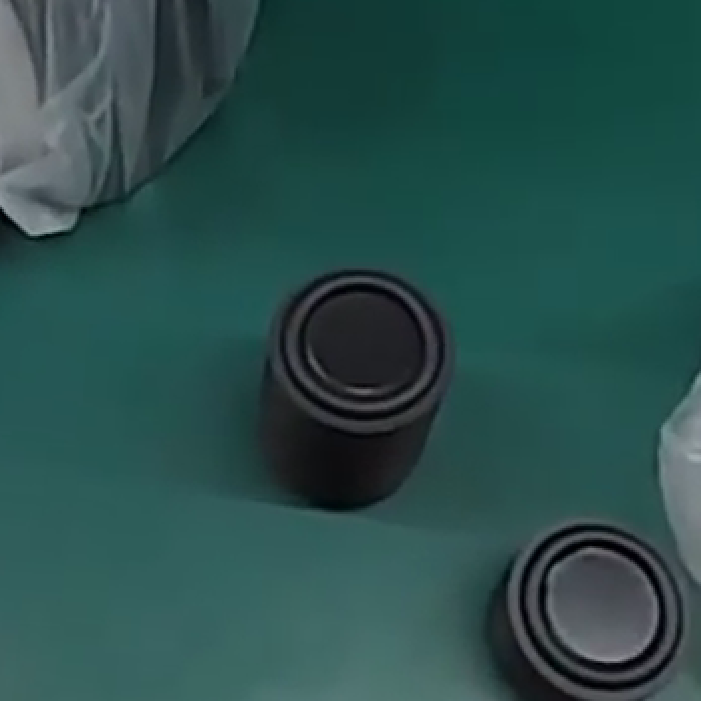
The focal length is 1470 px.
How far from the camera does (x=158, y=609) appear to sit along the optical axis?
0.349 metres

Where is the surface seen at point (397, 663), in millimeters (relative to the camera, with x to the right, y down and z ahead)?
(10, 71, 351)

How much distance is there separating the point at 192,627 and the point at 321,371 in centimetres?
7.4

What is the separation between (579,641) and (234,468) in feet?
0.294

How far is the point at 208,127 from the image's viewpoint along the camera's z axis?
39.8cm

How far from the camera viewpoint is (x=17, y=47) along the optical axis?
0.311 m

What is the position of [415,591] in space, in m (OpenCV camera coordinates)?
(0.015, 0.056, 0.356)

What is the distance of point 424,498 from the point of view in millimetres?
362

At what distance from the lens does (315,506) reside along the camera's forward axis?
357 millimetres

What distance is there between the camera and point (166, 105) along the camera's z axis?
361 millimetres

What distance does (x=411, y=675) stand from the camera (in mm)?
350

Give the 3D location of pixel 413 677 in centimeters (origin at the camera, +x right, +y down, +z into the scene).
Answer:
(1.4, 7.4, 35.0)

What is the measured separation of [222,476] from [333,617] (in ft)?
0.137

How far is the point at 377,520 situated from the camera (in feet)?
1.177

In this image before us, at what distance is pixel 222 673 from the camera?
13.63 inches
